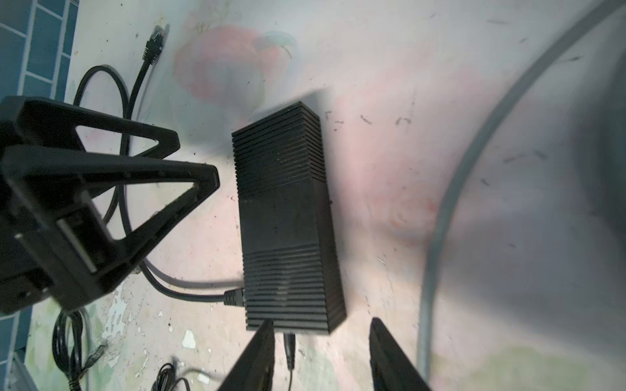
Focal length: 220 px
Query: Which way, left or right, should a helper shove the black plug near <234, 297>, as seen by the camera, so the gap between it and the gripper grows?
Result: Left.
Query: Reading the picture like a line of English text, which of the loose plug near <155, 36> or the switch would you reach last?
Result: The switch.
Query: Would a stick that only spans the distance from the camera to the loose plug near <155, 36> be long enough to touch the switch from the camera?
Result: Yes.
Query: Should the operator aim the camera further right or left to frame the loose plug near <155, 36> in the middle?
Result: Left.
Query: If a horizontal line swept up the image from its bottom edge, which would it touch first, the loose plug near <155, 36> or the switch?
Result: The switch.
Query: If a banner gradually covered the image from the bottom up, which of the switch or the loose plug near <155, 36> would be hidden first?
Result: The switch.
